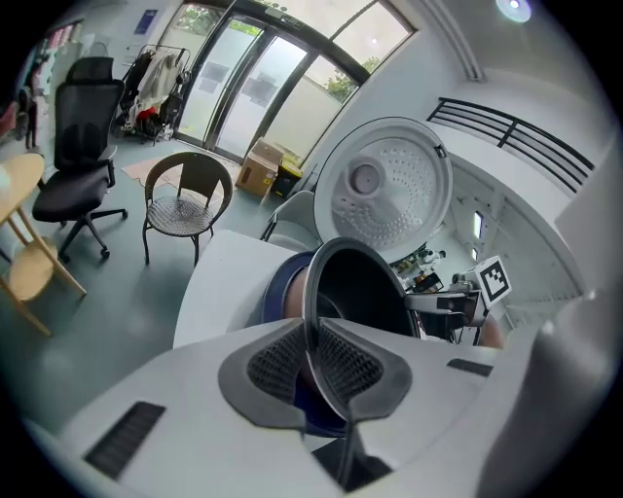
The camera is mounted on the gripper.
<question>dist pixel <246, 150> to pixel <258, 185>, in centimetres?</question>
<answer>approximately 104.9 centimetres</answer>
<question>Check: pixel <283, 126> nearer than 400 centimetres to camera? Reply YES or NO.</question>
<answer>YES</answer>
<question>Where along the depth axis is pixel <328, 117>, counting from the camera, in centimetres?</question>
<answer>approximately 223.2 centimetres</answer>
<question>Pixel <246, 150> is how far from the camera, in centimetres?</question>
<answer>approximately 241.0 centimetres</answer>
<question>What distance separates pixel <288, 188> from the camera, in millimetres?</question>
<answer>approximately 2543 millimetres</answer>
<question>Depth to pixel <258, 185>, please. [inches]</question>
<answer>approximately 82.5 inches</answer>
